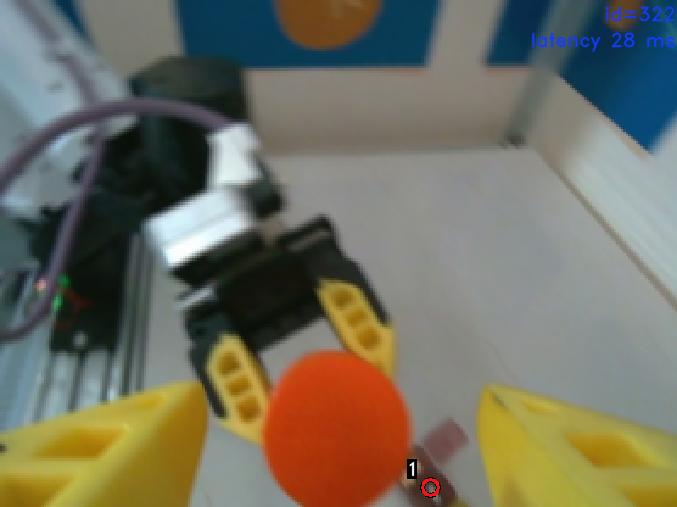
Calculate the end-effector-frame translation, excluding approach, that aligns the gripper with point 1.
8.3 cm right, 29.1 cm down
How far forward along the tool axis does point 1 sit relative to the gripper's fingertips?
Approx. 17.4 cm
